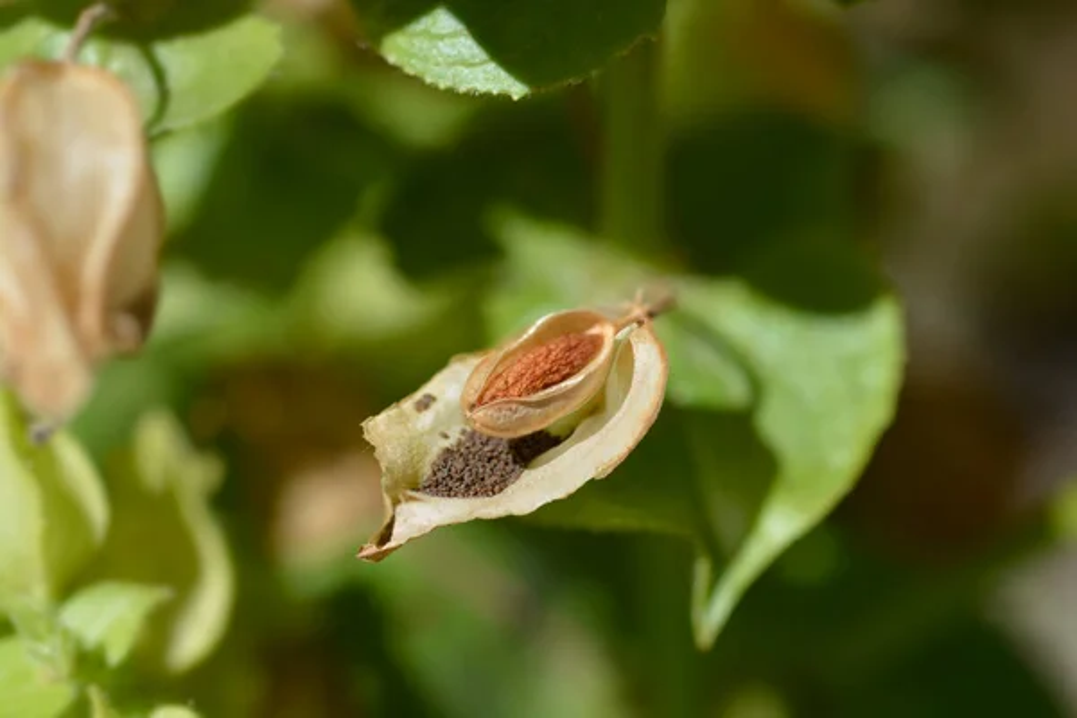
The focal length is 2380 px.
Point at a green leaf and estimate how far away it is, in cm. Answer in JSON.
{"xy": [740, 392], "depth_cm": 15.1}
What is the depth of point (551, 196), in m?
0.172
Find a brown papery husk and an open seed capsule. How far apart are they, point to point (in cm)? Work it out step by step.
Brown papery husk: pixel (539, 478), depth: about 12.1 cm
Open seed capsule: pixel (541, 374), depth: about 12.3 cm
Gap in the image plane: about 0.5 cm
Depth gap = 12.3 - 12.1 = 0.2 cm
Straight-line distance = sqrt(gap in the image plane^2 + depth gap^2) = sqrt(0.5^2 + 0.2^2) = 0.5 cm
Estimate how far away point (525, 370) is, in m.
0.123
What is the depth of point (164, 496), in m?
0.153
